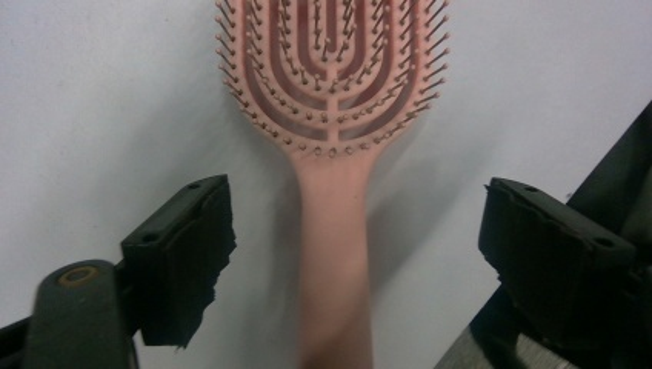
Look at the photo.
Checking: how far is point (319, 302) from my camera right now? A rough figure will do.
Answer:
~4 in
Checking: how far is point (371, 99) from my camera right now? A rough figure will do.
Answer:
~4 in
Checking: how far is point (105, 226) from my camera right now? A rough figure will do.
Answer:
~5 in
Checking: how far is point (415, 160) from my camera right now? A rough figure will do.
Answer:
~5 in
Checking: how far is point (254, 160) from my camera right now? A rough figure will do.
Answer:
~5 in
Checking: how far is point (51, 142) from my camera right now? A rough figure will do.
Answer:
~5 in
